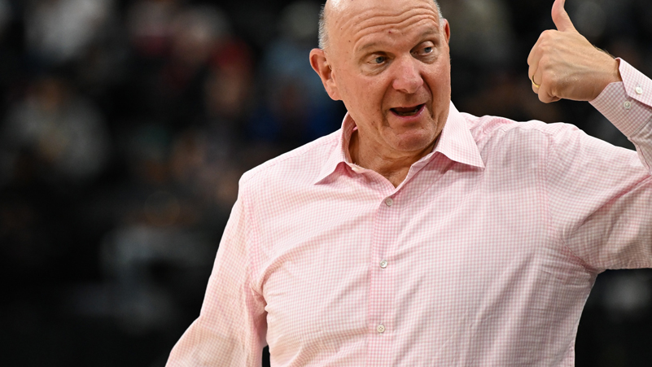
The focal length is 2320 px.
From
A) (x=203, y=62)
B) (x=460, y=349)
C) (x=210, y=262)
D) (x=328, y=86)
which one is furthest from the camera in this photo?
(x=203, y=62)

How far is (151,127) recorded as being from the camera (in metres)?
17.1

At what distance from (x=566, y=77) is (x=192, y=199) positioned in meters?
11.2

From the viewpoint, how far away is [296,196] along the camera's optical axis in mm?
4984

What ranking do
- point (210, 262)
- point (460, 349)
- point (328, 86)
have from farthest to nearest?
point (210, 262) → point (328, 86) → point (460, 349)

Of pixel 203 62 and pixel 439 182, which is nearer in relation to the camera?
pixel 439 182

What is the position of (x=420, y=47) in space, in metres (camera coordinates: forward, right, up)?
(4.70, 0.19, 0.27)

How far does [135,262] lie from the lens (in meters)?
14.9

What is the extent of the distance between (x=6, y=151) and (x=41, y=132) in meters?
0.43

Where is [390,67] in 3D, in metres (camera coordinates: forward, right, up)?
(4.70, 0.13, 0.24)

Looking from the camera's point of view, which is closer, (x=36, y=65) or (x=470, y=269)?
(x=470, y=269)

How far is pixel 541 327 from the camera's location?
4.47 metres

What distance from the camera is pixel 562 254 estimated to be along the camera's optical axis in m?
4.48

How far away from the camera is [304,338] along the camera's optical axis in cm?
471

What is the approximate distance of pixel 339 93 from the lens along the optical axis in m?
5.06

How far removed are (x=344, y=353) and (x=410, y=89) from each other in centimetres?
54

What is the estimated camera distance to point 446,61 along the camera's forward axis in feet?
15.6

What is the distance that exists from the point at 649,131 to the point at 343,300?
86 cm

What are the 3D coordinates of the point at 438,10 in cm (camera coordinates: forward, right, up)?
(484, 23, 36)

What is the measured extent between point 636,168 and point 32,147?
39.6ft

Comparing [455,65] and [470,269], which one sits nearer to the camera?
[470,269]

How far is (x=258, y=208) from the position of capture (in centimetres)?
506

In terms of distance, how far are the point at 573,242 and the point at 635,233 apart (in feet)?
0.49
